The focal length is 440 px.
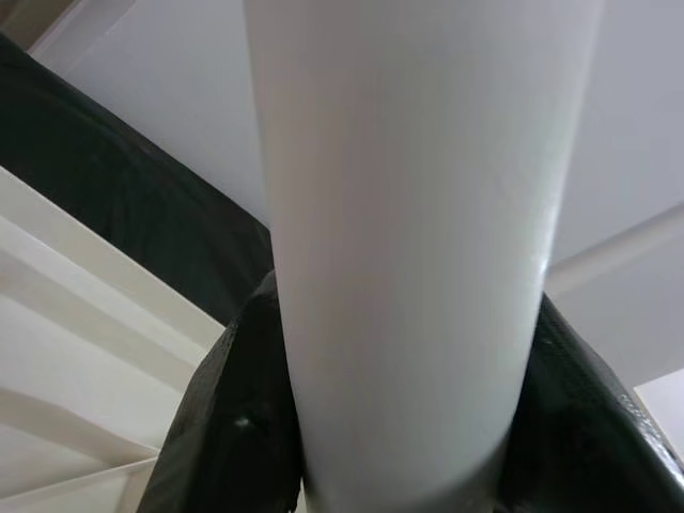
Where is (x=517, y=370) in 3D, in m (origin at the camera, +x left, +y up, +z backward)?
(-0.023, -0.015, -0.058)

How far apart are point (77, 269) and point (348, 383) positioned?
336 mm

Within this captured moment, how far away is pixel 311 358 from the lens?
0.06 m

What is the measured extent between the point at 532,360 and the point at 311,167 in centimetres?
4.0

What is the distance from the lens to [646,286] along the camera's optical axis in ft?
2.76

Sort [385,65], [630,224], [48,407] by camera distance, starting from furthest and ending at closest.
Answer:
[630,224], [48,407], [385,65]

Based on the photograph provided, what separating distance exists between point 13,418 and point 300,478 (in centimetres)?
25.6

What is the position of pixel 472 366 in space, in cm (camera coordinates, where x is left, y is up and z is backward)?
(-1.6, -1.4, -5.4)

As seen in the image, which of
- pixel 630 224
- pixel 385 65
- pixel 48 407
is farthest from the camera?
pixel 630 224

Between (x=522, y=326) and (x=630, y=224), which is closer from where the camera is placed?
(x=522, y=326)

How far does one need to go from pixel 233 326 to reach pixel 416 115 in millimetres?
40

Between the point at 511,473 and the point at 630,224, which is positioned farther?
the point at 630,224

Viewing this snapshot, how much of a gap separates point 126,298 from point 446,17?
0.35 metres

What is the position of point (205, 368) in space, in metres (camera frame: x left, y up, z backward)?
(0.020, -0.016, -0.062)

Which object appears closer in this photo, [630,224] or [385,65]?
[385,65]

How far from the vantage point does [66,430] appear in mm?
258

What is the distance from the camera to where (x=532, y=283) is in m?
0.06

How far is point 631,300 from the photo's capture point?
0.85 m

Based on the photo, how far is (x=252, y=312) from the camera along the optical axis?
0.220ft

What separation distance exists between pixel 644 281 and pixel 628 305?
0.180 ft

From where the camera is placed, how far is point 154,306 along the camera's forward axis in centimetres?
35.5

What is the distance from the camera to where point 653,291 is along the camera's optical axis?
2.771 ft

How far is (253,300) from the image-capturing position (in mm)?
69
